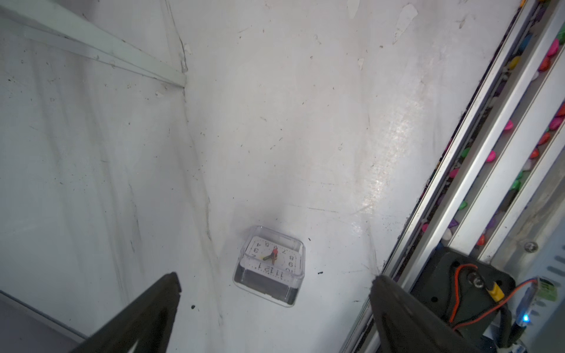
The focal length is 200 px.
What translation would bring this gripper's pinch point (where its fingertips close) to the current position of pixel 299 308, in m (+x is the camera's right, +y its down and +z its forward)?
(0.025, 0.097, 0.137)

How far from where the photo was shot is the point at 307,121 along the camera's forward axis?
0.199 meters

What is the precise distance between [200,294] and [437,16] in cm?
36.6

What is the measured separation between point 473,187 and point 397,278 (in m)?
0.118

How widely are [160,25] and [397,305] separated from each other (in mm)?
287

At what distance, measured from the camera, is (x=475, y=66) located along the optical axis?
172mm

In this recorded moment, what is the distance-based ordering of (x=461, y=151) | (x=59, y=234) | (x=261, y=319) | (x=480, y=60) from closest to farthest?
(x=480, y=60), (x=461, y=151), (x=261, y=319), (x=59, y=234)

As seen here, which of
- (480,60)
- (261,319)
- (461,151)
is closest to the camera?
(480,60)

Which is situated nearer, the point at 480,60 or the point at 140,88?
the point at 480,60

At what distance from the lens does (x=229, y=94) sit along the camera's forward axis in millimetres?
207

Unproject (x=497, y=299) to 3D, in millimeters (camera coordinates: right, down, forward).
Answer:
(213, 113, 191)

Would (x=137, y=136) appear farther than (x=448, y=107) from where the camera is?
Yes

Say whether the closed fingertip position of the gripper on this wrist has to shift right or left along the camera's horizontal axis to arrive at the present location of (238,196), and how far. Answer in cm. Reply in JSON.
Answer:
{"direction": "left", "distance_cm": 4.4}

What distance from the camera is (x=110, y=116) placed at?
23.0cm

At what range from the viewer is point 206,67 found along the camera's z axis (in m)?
0.206

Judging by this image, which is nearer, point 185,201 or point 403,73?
point 403,73

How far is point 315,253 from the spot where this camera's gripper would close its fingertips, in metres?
0.135

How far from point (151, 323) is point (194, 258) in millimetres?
181

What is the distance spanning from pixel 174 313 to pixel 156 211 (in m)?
0.180

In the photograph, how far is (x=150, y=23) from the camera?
0.207 m

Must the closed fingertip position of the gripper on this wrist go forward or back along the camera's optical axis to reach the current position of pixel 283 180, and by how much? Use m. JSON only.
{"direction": "forward", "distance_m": 0.117}

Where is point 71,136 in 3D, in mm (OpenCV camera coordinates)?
(-253, -44, 242)

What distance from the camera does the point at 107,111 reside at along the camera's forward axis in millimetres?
230

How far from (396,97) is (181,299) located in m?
0.329

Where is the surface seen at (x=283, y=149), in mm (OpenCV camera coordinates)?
(6, -24, 207)

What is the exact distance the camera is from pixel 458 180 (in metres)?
0.192

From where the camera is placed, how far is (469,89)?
17.5 centimetres
